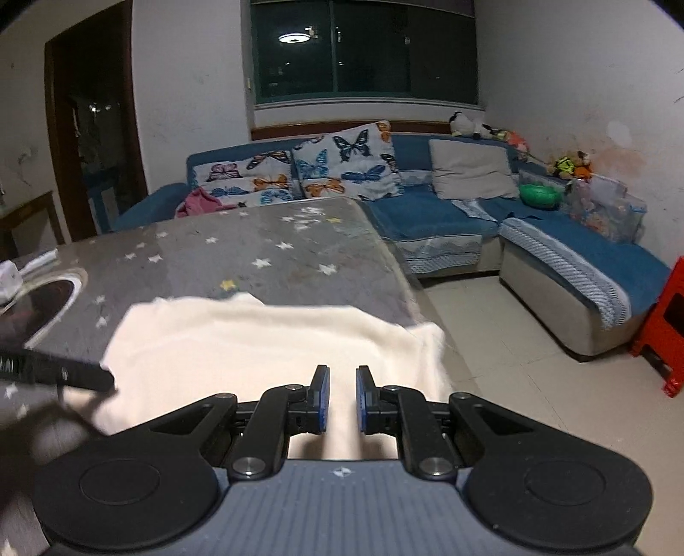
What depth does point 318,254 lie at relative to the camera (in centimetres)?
40.1

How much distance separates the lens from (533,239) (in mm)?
1227

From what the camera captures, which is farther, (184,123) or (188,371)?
(184,123)

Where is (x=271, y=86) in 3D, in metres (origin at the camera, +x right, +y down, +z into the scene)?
(-0.584, -1.749, 2.189)

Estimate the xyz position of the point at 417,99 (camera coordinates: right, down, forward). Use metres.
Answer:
(0.648, -1.680, 2.292)

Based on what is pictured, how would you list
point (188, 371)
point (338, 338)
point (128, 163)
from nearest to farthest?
1. point (188, 371)
2. point (338, 338)
3. point (128, 163)

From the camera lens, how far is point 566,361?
1050 millimetres

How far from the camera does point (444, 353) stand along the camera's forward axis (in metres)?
0.24

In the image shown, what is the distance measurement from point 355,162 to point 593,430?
5.807 feet

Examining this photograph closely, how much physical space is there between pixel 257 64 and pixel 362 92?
0.93m

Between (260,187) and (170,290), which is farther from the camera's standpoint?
(260,187)

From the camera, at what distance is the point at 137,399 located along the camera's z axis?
16.9 centimetres

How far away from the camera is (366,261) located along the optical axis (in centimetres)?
37.7

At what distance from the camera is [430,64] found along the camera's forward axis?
7.328ft

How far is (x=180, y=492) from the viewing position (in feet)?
0.14

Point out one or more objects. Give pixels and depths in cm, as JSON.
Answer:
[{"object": "blue corner sofa", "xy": [535, 240], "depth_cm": 122.1}]

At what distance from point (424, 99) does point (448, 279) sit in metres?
1.76

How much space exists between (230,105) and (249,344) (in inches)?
79.65
